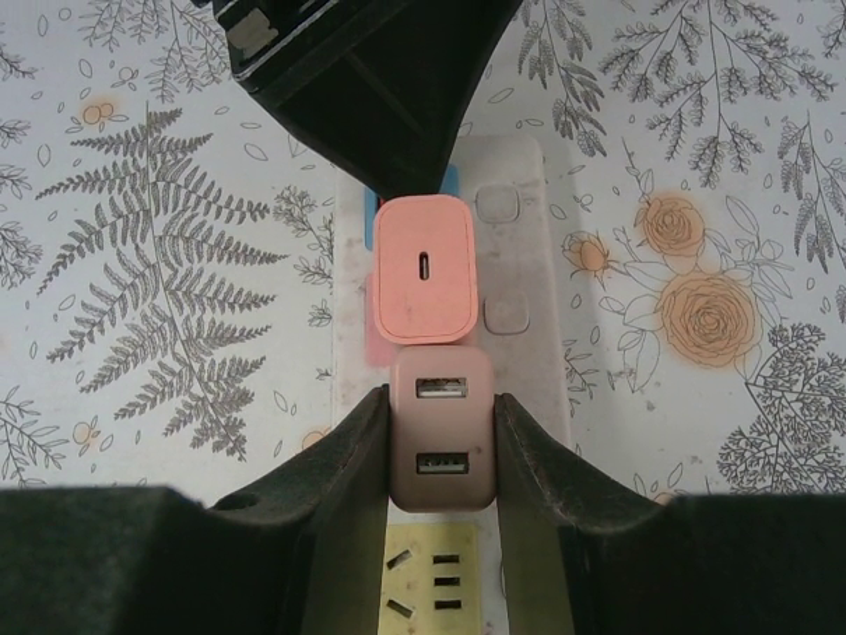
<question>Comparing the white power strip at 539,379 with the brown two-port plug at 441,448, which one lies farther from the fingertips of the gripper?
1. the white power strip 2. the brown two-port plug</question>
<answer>1</answer>
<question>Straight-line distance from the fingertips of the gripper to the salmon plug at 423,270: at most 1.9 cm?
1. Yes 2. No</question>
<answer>2</answer>
